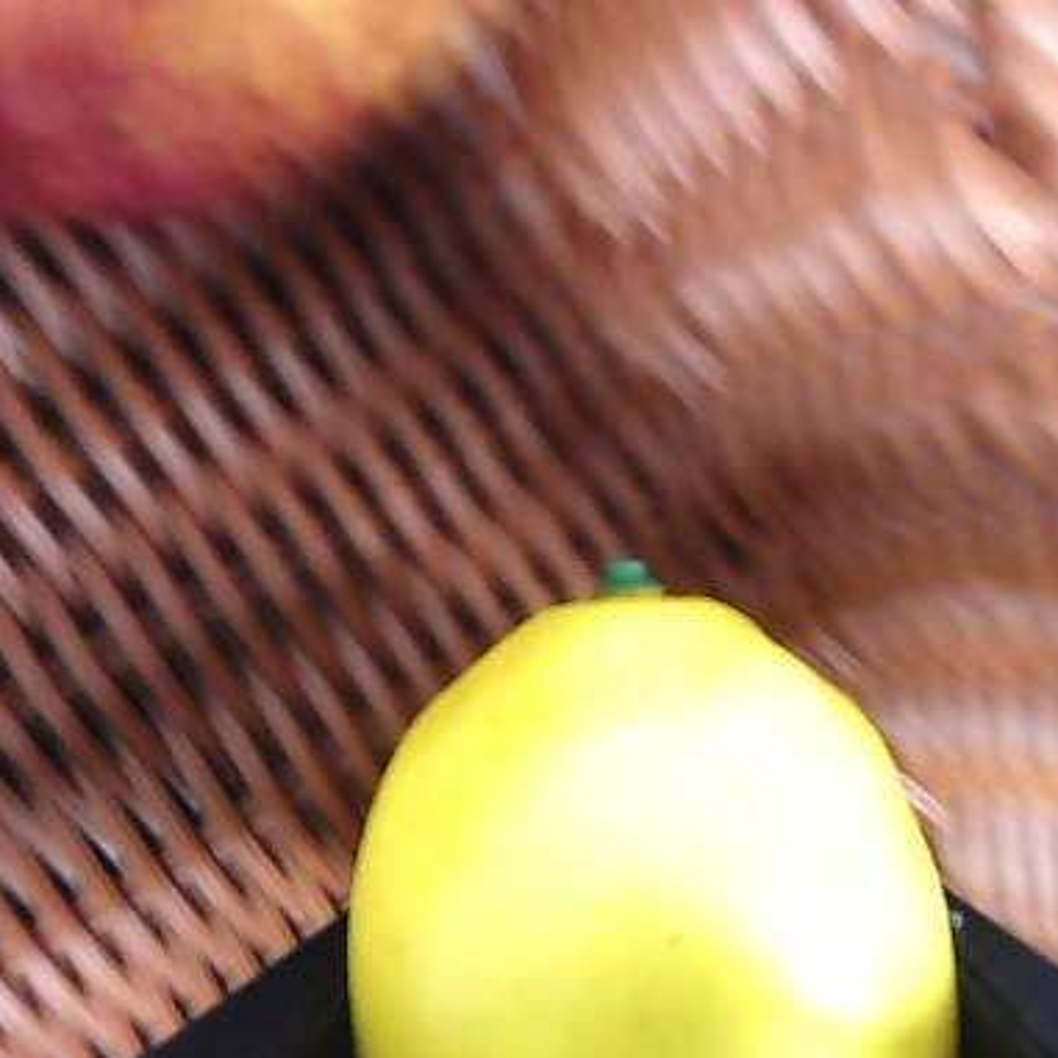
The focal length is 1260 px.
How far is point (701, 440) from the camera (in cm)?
15.0
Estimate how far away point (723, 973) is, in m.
0.088
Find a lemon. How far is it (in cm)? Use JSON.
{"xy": [653, 951], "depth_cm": 8.8}
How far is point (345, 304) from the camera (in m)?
0.146
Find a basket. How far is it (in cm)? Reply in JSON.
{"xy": [840, 306], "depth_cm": 12.4}
